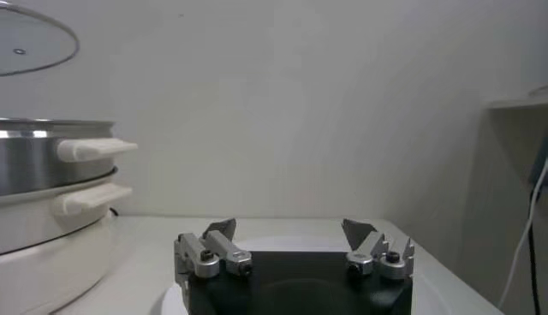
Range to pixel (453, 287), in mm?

393 mm

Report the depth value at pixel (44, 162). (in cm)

28.8 cm

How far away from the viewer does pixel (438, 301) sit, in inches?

12.5 in

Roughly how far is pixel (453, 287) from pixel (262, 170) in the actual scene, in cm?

41.7 cm

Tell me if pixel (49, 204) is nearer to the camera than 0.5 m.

yep

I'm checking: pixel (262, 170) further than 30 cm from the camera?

yep

